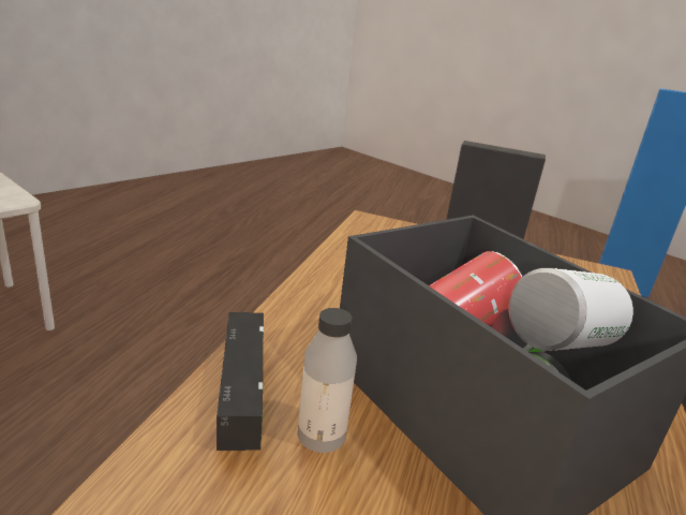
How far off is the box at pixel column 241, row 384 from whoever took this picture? 540 millimeters
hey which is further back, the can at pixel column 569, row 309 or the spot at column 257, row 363 the spot at column 257, row 363
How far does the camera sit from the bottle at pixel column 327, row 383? 493 millimeters
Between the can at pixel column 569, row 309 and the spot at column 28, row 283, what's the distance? 2171 millimeters
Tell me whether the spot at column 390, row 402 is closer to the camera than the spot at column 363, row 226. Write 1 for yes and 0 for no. 1
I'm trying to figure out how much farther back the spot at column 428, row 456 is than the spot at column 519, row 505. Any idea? 91 millimeters
